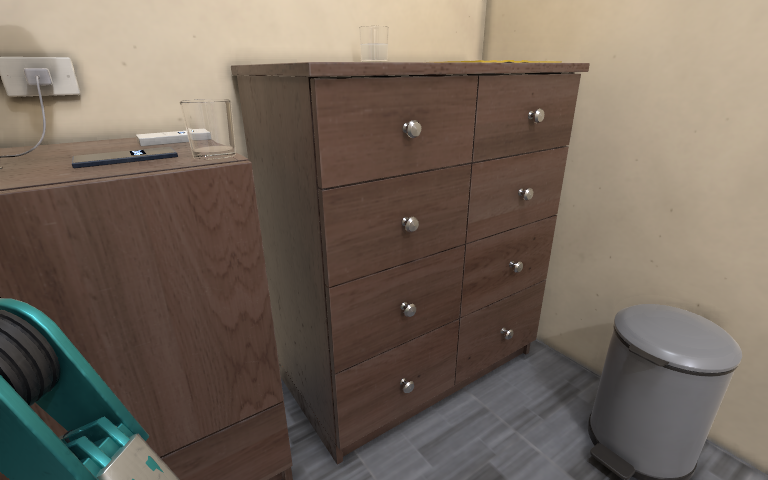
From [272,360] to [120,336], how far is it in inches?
10.94

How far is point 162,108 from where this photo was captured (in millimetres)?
934

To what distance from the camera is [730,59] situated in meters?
0.89

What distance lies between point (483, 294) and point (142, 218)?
2.795ft

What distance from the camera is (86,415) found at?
13.19 inches

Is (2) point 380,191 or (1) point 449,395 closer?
(2) point 380,191

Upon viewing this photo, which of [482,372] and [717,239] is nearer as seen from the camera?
[717,239]

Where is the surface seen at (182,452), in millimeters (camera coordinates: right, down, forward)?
(-384, 404, 768)

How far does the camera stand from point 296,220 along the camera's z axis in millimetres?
880

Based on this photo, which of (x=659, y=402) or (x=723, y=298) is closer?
(x=659, y=402)

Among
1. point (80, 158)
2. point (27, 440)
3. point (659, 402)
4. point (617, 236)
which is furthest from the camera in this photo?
point (617, 236)

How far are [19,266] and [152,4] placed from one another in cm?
63.0

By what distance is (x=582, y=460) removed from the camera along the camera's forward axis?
1.05 meters

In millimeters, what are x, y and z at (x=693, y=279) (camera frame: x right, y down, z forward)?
(800, 102, 1042)

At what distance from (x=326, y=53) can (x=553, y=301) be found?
109.2 centimetres

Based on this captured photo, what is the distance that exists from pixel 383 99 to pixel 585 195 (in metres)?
0.79

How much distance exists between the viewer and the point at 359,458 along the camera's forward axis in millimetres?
1056

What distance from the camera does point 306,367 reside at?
1068 mm

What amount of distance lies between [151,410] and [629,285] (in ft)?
4.05

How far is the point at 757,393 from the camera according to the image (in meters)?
0.98

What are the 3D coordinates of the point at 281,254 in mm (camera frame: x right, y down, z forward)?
(-260, 37, 1025)

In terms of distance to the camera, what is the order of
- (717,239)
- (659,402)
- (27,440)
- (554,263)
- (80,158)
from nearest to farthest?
(27,440), (80,158), (659,402), (717,239), (554,263)

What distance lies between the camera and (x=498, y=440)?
43.48 inches
